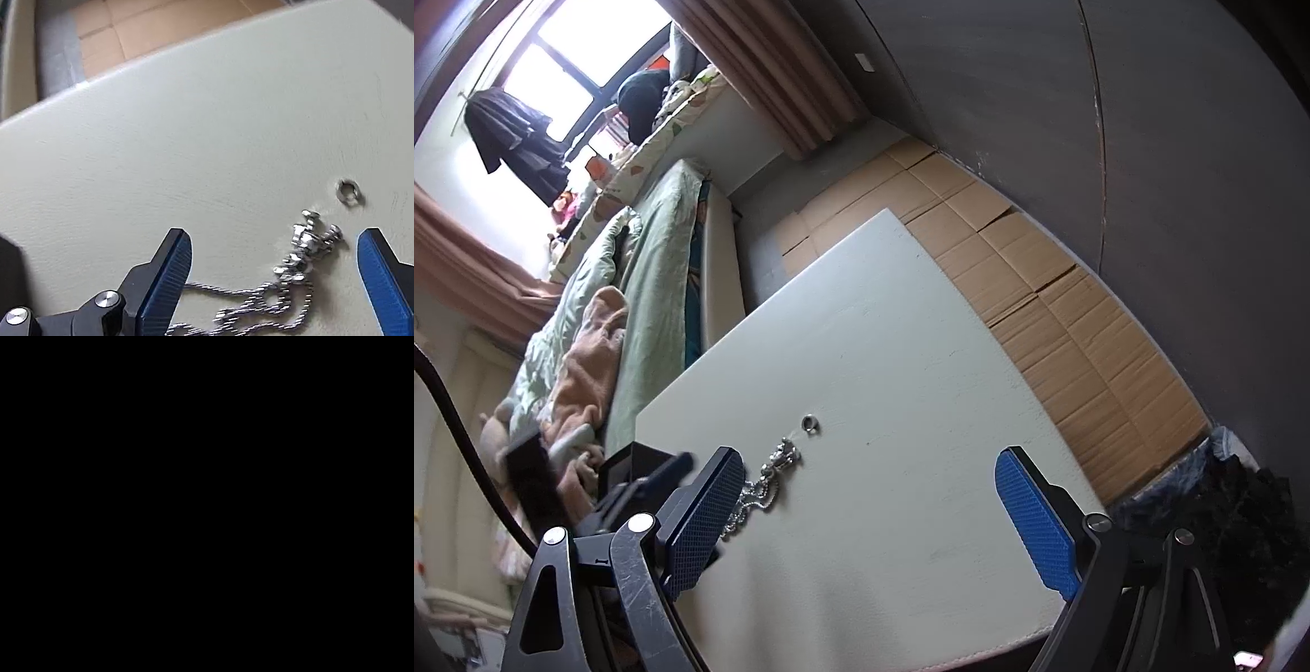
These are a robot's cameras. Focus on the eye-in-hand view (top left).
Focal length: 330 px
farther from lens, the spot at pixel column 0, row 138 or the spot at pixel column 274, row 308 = the spot at pixel column 0, row 138
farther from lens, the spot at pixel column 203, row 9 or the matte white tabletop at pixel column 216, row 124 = the spot at pixel column 203, row 9
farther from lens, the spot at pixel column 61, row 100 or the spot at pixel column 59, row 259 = the spot at pixel column 61, row 100
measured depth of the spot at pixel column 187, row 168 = 18.7 cm
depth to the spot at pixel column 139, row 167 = 19.0 cm
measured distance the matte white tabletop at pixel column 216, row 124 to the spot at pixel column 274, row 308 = 11.2 cm
